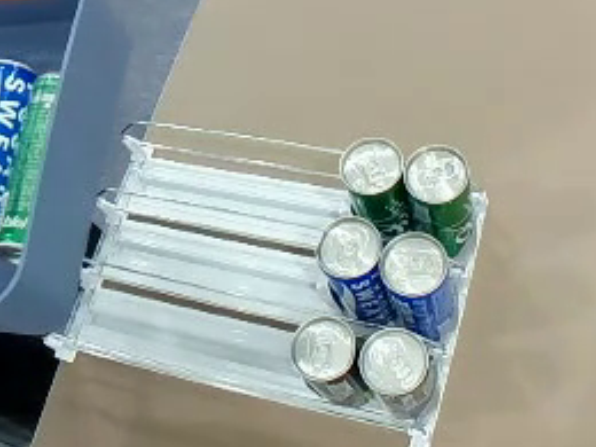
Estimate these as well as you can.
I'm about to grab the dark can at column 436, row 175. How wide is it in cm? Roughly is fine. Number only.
4

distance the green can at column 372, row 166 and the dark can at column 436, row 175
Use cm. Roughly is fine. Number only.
5

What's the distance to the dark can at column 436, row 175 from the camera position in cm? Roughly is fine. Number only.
64

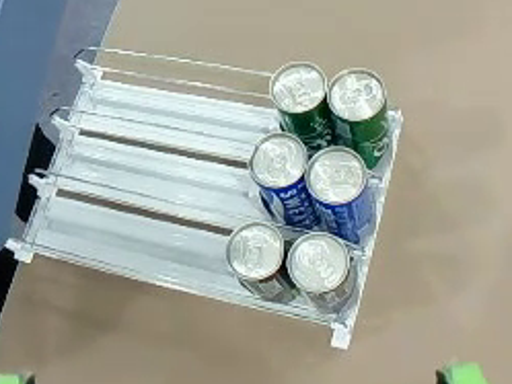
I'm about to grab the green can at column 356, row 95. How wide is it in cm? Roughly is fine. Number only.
4

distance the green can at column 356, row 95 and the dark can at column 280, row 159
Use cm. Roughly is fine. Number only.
9

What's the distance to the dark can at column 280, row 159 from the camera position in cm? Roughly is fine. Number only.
63

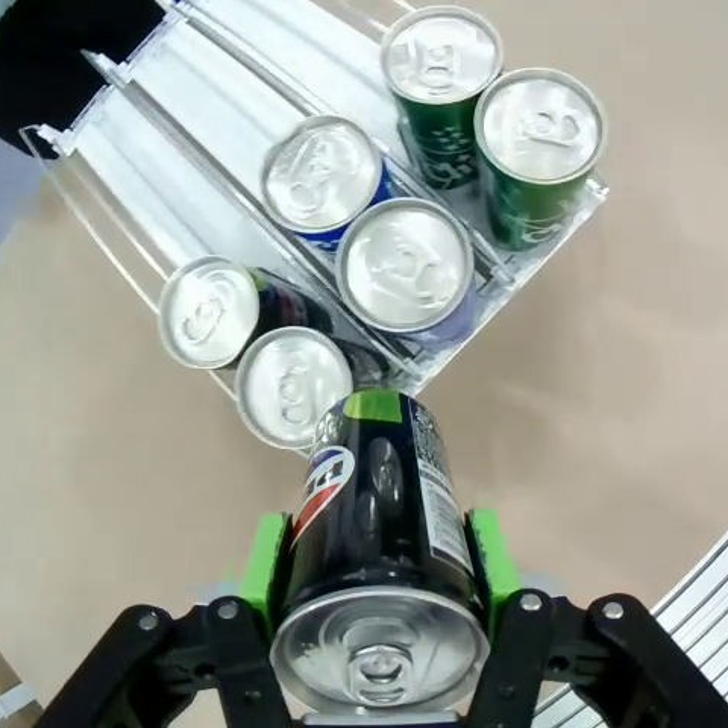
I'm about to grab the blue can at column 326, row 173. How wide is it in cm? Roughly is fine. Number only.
5

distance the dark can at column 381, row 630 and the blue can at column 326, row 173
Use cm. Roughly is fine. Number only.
17

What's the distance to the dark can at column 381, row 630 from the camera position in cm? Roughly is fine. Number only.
10

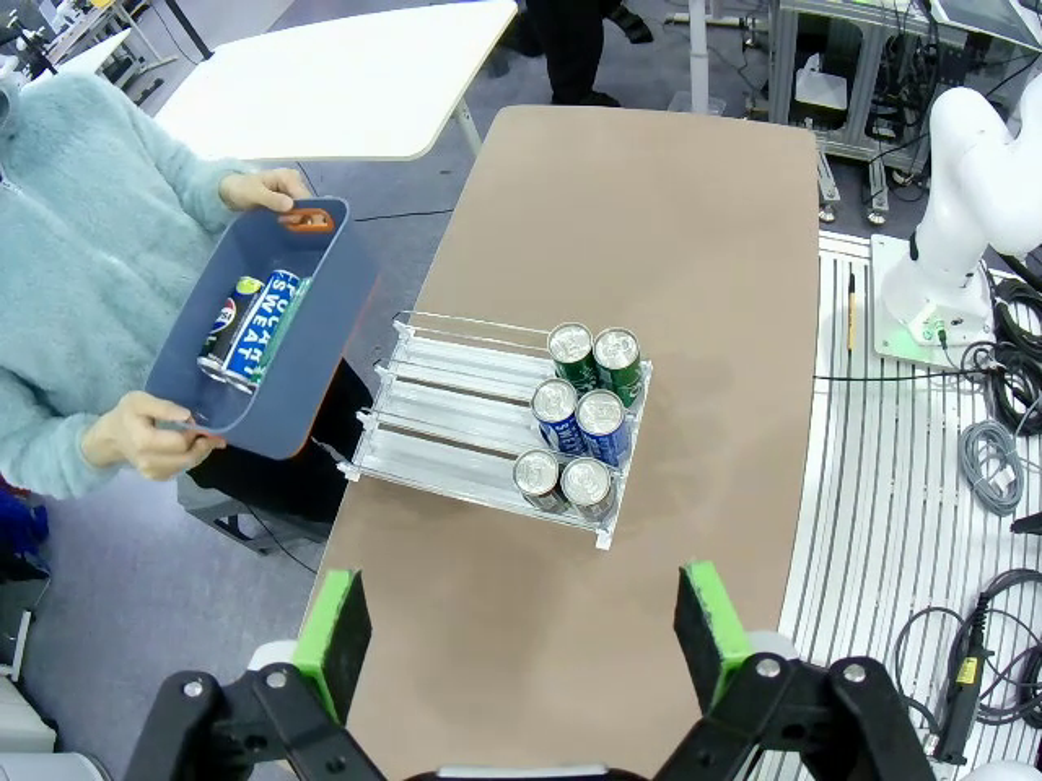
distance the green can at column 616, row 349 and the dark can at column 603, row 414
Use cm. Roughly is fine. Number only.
8

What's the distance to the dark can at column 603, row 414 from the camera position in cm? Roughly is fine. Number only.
61

